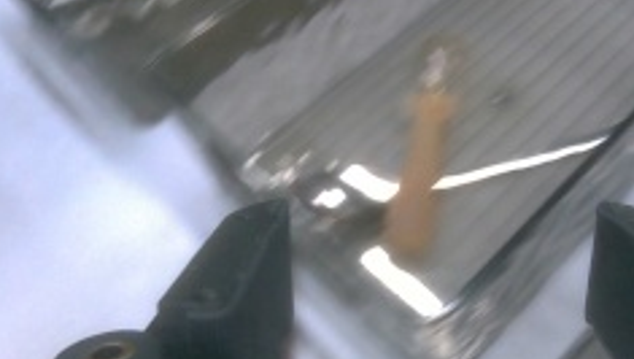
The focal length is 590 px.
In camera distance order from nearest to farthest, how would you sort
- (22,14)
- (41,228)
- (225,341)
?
(225,341) < (41,228) < (22,14)

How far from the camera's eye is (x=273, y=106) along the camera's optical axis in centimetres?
29.4

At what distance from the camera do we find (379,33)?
0.315 m

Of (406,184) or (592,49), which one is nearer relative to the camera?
(406,184)

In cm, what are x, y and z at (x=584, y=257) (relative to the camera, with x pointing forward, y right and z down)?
(23.0, 11.1, 3.2)

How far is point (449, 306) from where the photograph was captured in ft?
0.506

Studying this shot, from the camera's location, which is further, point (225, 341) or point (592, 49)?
point (592, 49)

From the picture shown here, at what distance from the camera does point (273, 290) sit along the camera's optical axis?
87 mm

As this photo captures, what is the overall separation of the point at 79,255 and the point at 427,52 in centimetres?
20.0

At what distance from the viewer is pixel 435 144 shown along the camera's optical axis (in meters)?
0.259

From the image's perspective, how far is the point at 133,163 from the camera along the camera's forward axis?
0.312m

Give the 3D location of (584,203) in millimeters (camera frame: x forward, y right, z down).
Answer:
(189, 90, 8)

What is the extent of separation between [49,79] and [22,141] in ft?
0.150

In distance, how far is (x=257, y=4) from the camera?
32.1cm

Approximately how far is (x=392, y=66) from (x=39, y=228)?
0.635 feet

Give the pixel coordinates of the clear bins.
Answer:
[519,149]

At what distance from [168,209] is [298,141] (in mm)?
70

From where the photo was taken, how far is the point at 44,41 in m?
0.383
